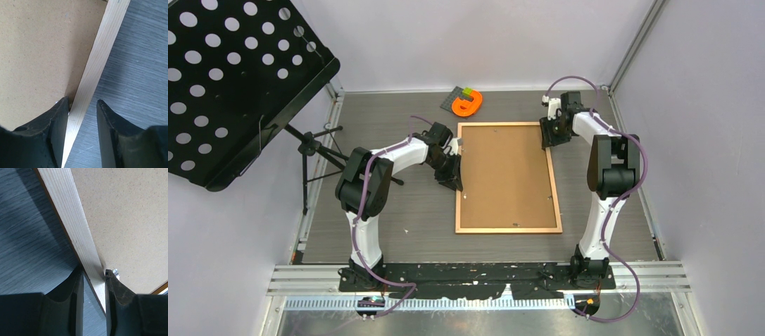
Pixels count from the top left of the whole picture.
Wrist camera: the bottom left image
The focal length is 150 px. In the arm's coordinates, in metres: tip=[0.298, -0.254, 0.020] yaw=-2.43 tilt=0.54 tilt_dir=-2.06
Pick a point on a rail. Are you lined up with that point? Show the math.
Rail: at (69, 206)
Going straight down, the gripper lands at: (95, 270)
Offset right in the image ≈ -0.019 m
Offset up in the image ≈ 0.069 m
Image right, in the arm's axes = (cos(yaw), sin(yaw)) = (cos(-2.43), sin(-2.43)) = (-0.757, -0.653)
Image up, in the arm's axes = (-sin(yaw), cos(yaw)) = (0.653, -0.757)
Move = offset right × image right + offset up × image up = -0.019 × (-0.757, -0.653) + 0.069 × (0.653, -0.757) = (0.059, -0.040) m
New position = tip + move = (0.298, -0.254) + (0.059, -0.040) = (0.357, -0.294) m
Distance to move = √(0.059² + (-0.040)²) = 0.071 m
Lined up (within 0.02 m)? 0.071 ≥ 0.02, so no
